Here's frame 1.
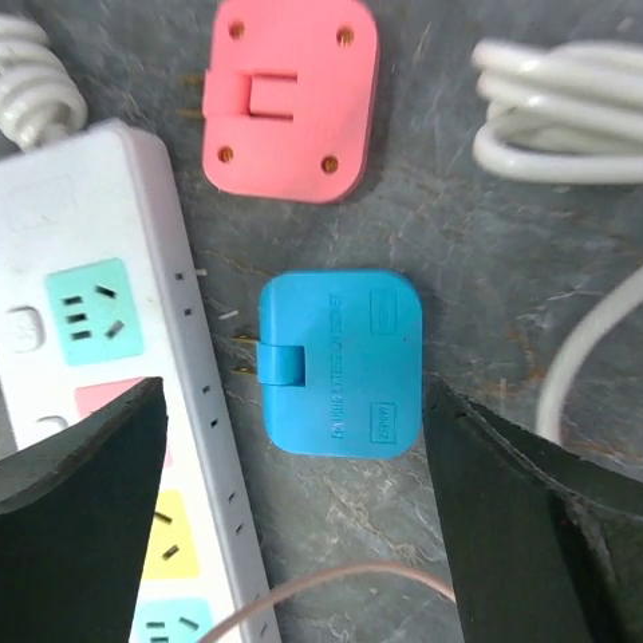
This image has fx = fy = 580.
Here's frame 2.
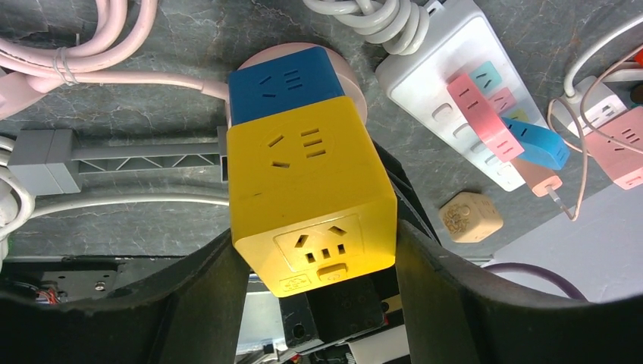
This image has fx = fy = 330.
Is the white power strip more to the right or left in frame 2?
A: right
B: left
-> A
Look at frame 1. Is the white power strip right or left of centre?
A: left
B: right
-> A
